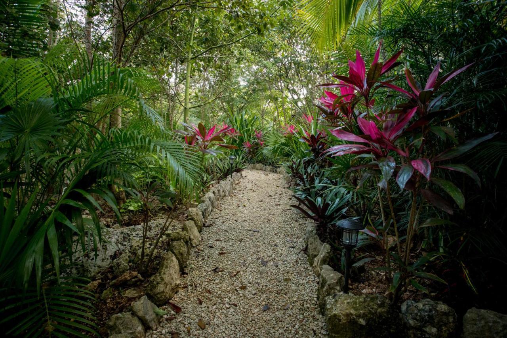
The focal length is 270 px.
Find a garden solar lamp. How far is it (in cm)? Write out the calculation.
Location: (349, 241)
Endpoints: (345, 292), (351, 217)
Size in the image = √((351 − 345)² + (292 − 217)²) = 75 px
Physical size ≈ 40.7 cm
Distance from the camera = focal length × physical size ÷ size in the image = 270 × 40.7 ÷ 75 = 146.5 cm
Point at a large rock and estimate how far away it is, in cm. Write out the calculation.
Location: (362, 316)
Endpoints: (324, 312), (401, 321)
Size in the image = √((401 − 324)² + (321 − 312)²) = 78 px
Physical size ≈ 37.9 cm
Distance from the camera = focal length × physical size ÷ size in the image = 270 × 37.9 ÷ 78 = 131.2 cm
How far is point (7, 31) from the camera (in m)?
1.532
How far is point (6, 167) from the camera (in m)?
1.296
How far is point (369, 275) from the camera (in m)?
1.692
